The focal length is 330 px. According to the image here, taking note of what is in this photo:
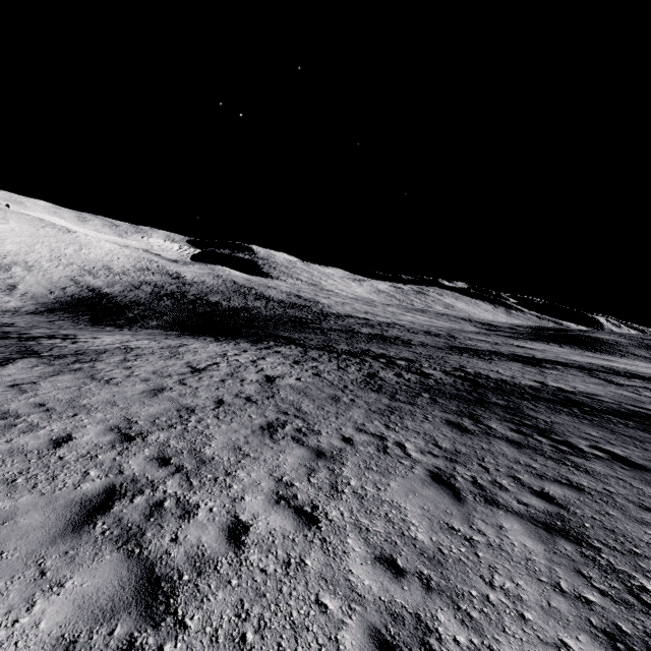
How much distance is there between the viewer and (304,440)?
768 cm

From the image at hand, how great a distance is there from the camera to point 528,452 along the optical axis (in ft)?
28.0

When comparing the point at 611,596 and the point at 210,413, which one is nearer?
the point at 611,596

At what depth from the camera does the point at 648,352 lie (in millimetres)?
61688

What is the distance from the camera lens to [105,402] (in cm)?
838

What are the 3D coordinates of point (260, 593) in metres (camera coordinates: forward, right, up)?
(3.42, -0.68, -2.82)

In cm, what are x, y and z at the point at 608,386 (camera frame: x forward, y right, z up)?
(1880, 1636, -350)

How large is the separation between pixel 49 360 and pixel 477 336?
62323 mm

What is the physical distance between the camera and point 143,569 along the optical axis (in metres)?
3.51

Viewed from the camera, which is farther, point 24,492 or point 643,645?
point 24,492

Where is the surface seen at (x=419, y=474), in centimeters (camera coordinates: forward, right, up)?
(668, 193, -306)

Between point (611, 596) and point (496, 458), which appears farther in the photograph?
point (496, 458)

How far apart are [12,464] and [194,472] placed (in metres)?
2.69

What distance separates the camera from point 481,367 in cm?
2291

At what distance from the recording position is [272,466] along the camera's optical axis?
6211mm

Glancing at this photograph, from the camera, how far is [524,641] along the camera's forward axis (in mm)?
3293

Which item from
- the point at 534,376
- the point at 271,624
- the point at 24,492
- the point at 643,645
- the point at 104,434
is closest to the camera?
the point at 271,624

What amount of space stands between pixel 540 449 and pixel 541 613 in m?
6.18

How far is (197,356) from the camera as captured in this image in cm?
1764

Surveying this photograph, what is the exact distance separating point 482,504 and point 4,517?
7018 mm

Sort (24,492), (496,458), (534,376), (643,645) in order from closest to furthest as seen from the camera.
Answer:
(643,645)
(24,492)
(496,458)
(534,376)

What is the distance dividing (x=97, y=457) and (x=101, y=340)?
1966cm

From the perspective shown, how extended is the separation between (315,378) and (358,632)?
12106 mm
